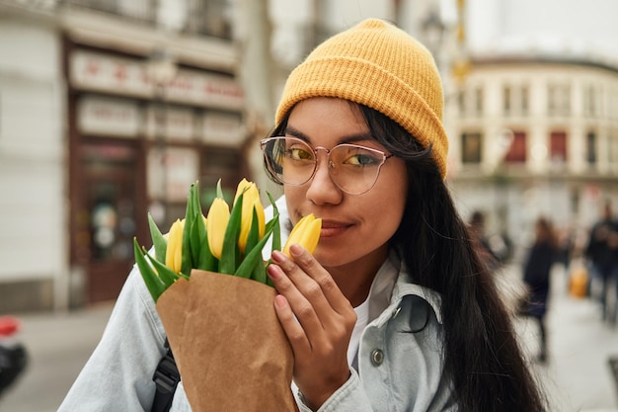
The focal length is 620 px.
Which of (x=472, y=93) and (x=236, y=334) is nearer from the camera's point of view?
(x=236, y=334)

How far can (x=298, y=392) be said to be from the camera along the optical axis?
49.8 inches

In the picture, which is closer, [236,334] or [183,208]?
[236,334]

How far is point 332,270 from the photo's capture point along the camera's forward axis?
5.36 feet

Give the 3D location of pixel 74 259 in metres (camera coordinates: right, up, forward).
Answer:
(-4.57, -1.04, 12.16)

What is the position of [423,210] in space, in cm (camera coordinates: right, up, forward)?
(31, -1, 172)

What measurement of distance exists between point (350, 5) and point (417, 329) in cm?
1749

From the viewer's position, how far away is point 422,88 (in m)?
1.56

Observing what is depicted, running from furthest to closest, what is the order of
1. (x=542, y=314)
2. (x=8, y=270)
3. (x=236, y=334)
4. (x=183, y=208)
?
(x=183, y=208)
(x=8, y=270)
(x=542, y=314)
(x=236, y=334)

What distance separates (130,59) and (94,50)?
89 centimetres

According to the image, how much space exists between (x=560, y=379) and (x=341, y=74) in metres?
6.53

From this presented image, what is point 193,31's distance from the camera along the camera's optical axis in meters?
14.6

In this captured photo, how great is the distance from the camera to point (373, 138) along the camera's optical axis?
1.45 m

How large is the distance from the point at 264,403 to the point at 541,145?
46.8 meters

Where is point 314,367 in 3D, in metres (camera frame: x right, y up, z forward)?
(0.01, -0.29, 1.14)

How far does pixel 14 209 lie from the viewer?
11.4m

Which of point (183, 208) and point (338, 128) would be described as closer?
point (338, 128)

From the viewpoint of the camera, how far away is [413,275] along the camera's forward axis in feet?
5.58

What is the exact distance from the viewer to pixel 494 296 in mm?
1758

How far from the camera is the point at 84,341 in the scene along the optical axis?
9.27 m

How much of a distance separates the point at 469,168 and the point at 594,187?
31.0 feet

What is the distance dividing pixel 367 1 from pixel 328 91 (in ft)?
54.2

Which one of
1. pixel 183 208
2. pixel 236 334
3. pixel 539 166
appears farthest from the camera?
pixel 539 166
